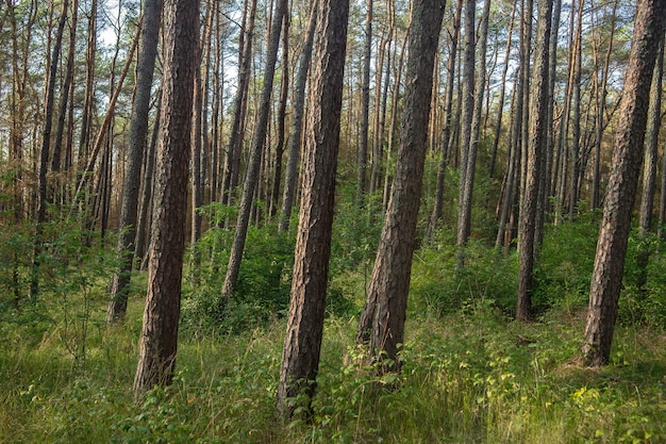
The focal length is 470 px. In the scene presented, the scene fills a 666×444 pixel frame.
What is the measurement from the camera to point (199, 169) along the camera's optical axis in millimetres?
12789

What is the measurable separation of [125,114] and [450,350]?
24.7m

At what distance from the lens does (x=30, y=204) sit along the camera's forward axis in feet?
36.1

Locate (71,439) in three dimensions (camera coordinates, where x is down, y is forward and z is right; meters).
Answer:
(1.66, 3.56, -2.00)

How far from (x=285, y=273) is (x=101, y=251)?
14.9 ft

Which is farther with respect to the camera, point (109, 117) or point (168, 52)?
point (109, 117)

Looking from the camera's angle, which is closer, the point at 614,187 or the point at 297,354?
the point at 297,354

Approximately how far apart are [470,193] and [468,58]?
3386 mm

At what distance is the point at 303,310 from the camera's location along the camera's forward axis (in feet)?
13.8

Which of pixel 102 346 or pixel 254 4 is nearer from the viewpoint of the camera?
pixel 102 346

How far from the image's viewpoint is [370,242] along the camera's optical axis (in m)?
9.71

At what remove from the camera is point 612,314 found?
5539 mm

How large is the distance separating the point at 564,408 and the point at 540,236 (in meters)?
8.54

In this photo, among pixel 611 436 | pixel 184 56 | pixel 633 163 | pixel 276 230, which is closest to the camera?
pixel 611 436

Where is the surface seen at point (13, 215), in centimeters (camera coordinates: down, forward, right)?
(-11, 771, -529)

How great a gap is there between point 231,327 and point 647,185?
8901 millimetres

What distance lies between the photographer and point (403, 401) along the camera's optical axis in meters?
4.34

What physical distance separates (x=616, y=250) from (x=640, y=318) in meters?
2.93

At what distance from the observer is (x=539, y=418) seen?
3.99 metres

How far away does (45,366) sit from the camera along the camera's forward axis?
206 inches

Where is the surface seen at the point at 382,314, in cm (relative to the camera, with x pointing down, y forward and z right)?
(95, 480, 51)

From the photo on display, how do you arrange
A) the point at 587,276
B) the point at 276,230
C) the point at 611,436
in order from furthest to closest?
the point at 276,230
the point at 587,276
the point at 611,436

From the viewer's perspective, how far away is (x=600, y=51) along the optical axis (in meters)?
22.2
